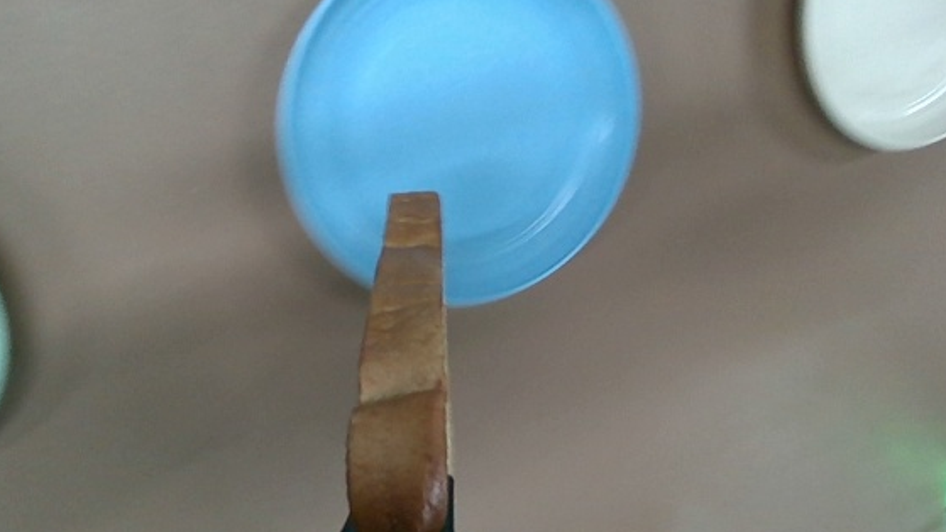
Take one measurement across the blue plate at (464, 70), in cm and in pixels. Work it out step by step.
Actual span ≈ 19.8 cm
Opposite edges: (285, 73), (634, 152)
Span in the image = sqrt((634 - 285)^2 + (152 - 73)^2) = 358 px
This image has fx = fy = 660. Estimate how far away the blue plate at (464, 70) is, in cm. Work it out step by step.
Distance = focal length * actual span / span in the image = 660 * 19.8 / 358 = 36.5 cm
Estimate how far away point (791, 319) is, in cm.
49.4
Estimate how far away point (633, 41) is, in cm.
38.5
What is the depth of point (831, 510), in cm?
58.6
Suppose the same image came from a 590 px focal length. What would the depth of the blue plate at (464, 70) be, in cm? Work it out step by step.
Distance = focal length * actual span / span in the image = 590 * 19.8 / 358 = 32.6 cm
